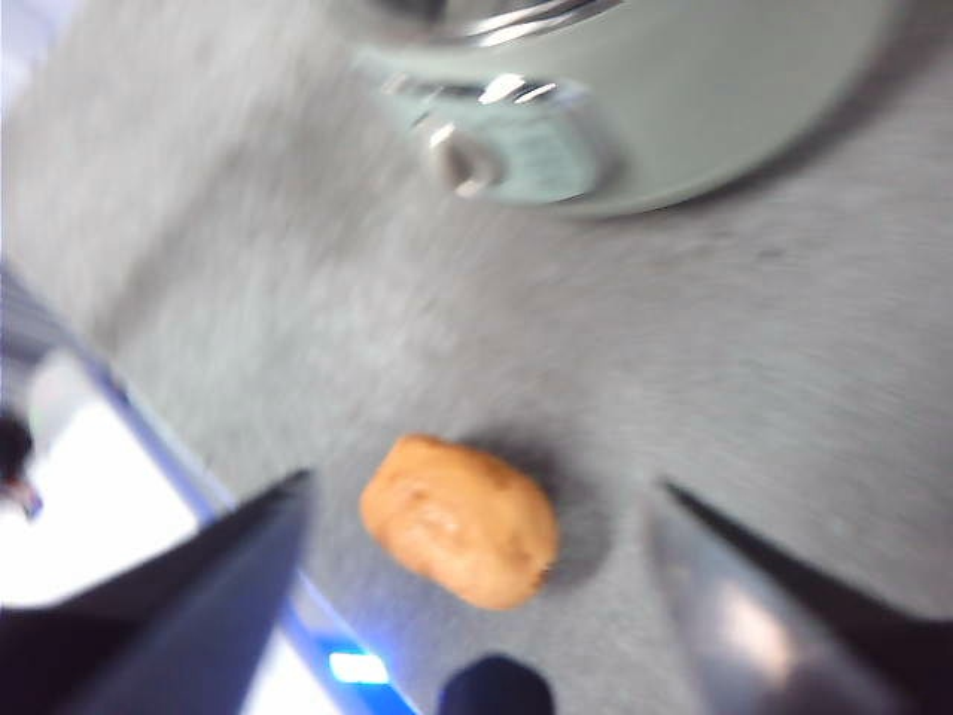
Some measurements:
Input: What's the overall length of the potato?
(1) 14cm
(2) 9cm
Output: (2)
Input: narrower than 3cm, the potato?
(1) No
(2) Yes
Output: (1)
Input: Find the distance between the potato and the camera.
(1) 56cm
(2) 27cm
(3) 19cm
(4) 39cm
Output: (2)
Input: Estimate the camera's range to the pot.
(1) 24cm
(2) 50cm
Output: (1)
